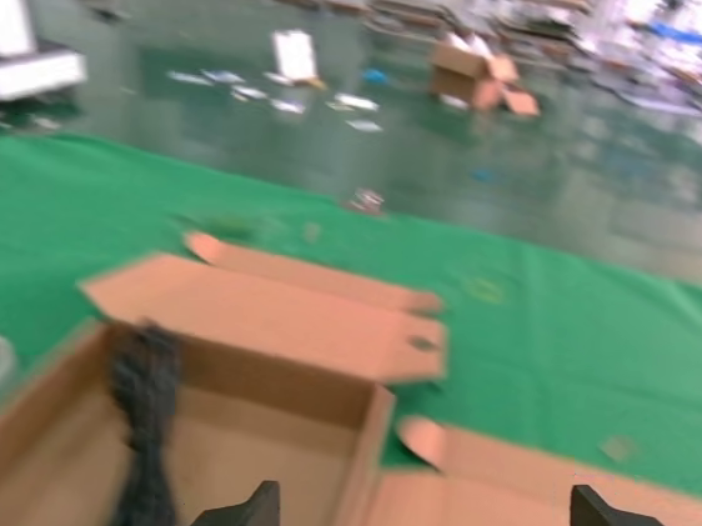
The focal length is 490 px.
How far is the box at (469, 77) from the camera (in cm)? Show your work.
True size ≈ 60.2 cm
Edge pixels: (432, 70), (502, 84)
Size in the image = √((502 − 432)² + (84 − 70)²) = 71 px
Depth = focal length × true size / size in the image = 490 × 60.2 / 71 = 415.5 cm
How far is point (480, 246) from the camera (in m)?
0.711
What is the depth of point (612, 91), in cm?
587.7
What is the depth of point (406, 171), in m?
3.073
